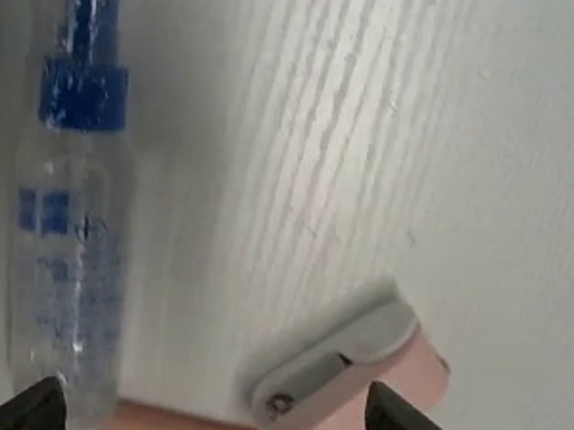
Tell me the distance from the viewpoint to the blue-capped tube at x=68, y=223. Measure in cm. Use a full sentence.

The range from the camera to the blue-capped tube at x=68, y=223 is 20.6 centimetres.

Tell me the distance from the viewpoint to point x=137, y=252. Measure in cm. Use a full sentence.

The range from the camera to point x=137, y=252 is 23.5 centimetres.

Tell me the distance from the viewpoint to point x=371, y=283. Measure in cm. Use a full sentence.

The range from the camera to point x=371, y=283 is 24.8 centimetres.

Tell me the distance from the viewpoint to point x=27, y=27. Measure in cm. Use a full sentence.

The range from the camera to point x=27, y=27 is 21.0 centimetres.

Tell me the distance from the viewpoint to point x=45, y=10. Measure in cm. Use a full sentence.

The range from the camera to point x=45, y=10 is 20.9 centimetres.

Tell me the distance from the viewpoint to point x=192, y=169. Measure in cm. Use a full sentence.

The range from the camera to point x=192, y=169 is 22.8 centimetres.

